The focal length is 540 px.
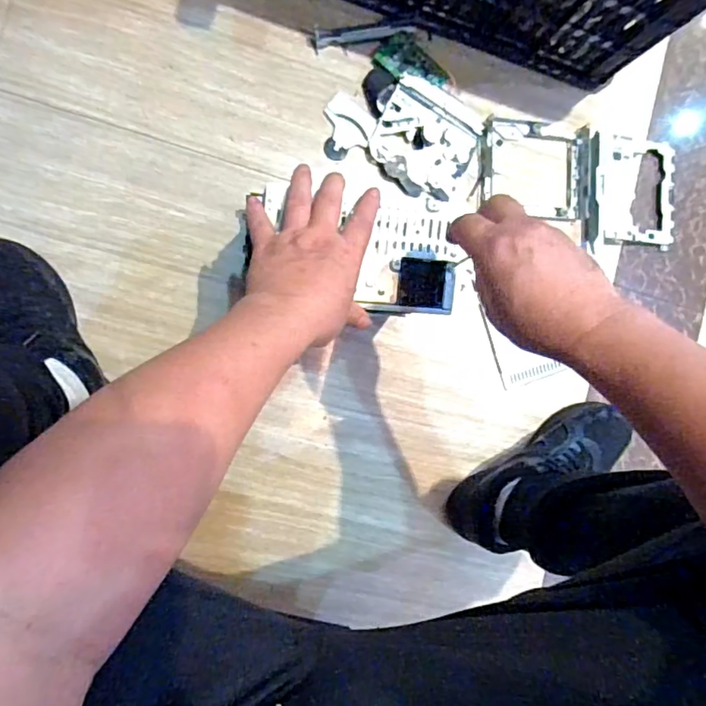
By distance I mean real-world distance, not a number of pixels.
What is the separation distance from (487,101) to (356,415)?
1.474ft

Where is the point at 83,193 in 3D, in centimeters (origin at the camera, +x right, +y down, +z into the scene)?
(-31.7, -18.7, 63.3)

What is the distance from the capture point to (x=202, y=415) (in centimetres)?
27.7

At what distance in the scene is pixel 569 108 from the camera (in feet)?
2.40

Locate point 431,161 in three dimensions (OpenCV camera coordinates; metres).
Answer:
(0.100, -0.246, 0.688)

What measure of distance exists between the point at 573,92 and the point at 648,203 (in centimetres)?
18.7

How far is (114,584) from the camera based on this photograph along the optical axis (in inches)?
8.73

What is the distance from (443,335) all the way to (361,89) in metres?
0.33

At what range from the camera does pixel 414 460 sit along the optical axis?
0.69m

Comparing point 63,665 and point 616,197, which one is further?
point 616,197

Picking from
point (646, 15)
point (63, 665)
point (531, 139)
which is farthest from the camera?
point (531, 139)

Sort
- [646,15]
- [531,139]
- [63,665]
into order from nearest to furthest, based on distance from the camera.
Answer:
[63,665] → [646,15] → [531,139]

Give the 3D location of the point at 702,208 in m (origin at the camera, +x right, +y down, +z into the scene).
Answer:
(0.503, -0.208, 0.769)

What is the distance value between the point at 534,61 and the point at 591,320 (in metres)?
0.55

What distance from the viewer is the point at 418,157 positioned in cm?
68.5

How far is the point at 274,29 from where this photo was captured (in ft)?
2.19

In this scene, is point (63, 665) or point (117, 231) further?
point (117, 231)

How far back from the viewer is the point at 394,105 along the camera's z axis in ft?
2.21

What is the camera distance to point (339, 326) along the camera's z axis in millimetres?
415

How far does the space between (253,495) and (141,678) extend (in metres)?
0.36

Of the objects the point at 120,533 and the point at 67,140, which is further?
the point at 67,140

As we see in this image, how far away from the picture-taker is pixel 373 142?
67.7cm

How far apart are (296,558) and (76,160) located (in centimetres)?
54.3
